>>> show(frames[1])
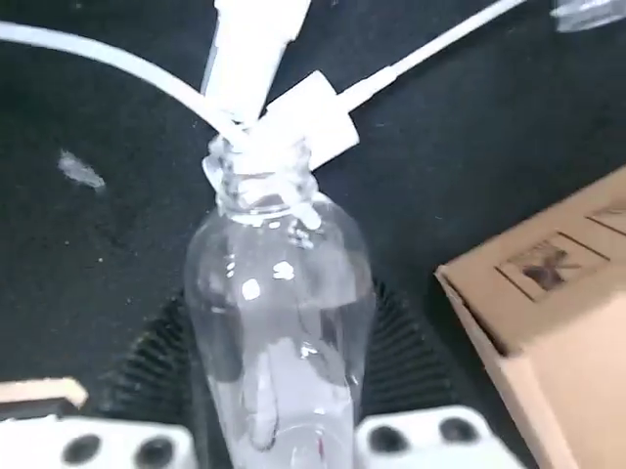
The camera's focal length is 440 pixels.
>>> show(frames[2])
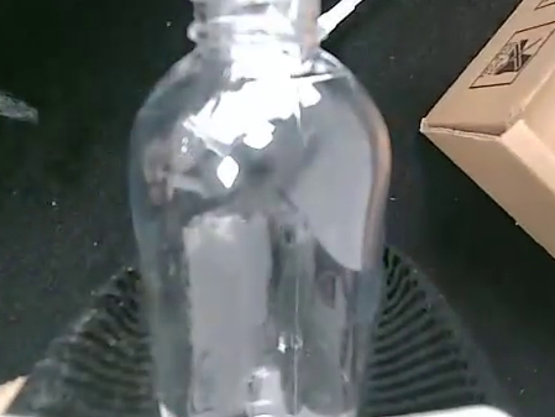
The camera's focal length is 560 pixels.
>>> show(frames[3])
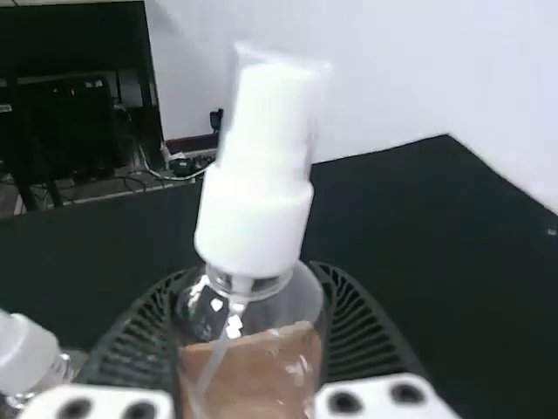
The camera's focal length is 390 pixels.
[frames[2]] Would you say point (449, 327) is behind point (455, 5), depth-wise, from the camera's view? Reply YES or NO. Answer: NO
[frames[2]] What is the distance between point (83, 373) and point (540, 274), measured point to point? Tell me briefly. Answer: Looks like 16.4 cm.
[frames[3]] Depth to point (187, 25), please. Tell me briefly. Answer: Somewhere near 145.4 cm.
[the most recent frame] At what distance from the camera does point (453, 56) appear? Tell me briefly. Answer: That's 50.4 cm.
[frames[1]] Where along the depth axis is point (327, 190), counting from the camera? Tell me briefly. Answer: Maybe 14.9 cm.
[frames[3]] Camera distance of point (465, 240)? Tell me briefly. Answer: The depth is 36.1 cm.
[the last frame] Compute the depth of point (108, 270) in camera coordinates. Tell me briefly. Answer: Approximately 32.0 cm.
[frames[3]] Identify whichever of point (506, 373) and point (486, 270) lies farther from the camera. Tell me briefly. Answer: Point (486, 270).
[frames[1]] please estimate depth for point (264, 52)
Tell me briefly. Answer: Depth: 12.3 cm.
